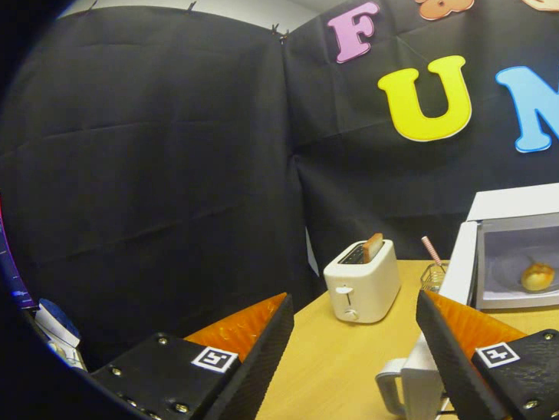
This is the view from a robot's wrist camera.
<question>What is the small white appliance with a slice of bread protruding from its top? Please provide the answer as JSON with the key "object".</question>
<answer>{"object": "toaster"}</answer>
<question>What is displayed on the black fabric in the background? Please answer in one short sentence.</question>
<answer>Large colourful letters are displayed on the black fabric.</answer>
<question>Less than 20 cm between the lens and the toaster located at (362, 281)?</question>
<answer>No.</answer>
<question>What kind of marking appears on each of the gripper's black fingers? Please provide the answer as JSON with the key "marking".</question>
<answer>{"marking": "black-and-white square fiducial marker"}</answer>
<question>between the surface at (351, 114) and the surface at (548, 77) which is further from camera</question>
<answer>The surface at (351, 114).</answer>
